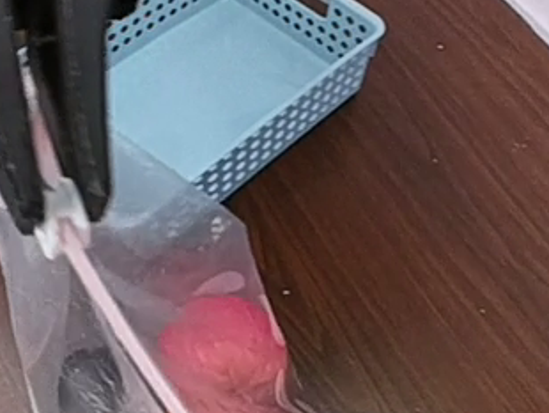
Say whether the point at (x=353, y=330) is located less than 30 centimeters from the camera that shot this. Answer in JSON.
Answer: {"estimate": false}
What is the depth value of the point at (x=261, y=167) in centimeters? Answer in JSON.
Answer: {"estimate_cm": 51.7}
How far are the point at (x=353, y=330) and the point at (x=261, y=167) from each other in centimeters? Answer in JSON.
Answer: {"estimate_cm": 16.0}
Is it the point at (x=68, y=137) or the point at (x=270, y=224) that's closer to the camera? Answer in JSON.
Answer: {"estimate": "point at (x=68, y=137)"}
Quick one: depth of the point at (x=78, y=82) in centimeters? Answer in JSON.
Answer: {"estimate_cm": 11.1}
Range to the point at (x=18, y=172) in centimeters? Answer in JSON.
Answer: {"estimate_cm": 10.6}
